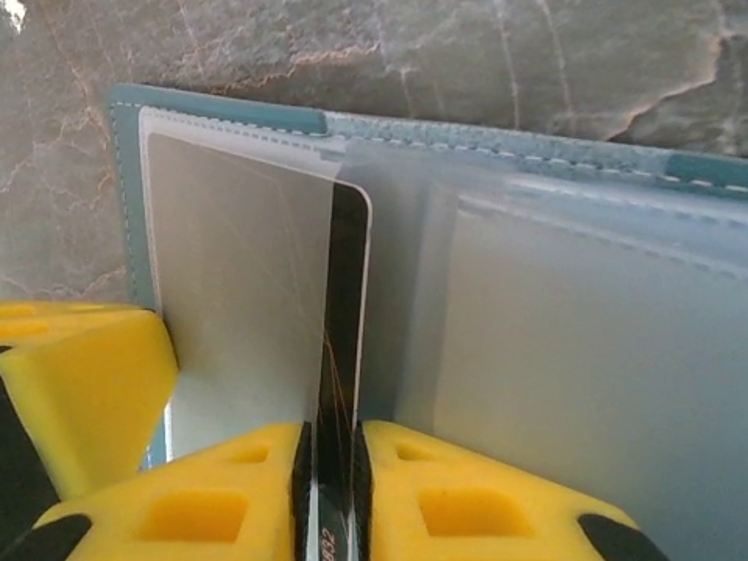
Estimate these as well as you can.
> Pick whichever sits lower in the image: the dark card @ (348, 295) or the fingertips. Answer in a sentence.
In the image, the fingertips appear lower than the dark card @ (348, 295).
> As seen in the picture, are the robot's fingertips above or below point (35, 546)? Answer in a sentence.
The robot's fingertips appear above point (35, 546) in the picture.
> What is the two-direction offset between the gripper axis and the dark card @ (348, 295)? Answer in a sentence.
Aiming the tool tip at the dark card @ (348, 295) without moving forward requires 0.2 cm to the right and 2.1 cm up.
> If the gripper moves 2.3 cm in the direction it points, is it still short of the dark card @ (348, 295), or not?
no
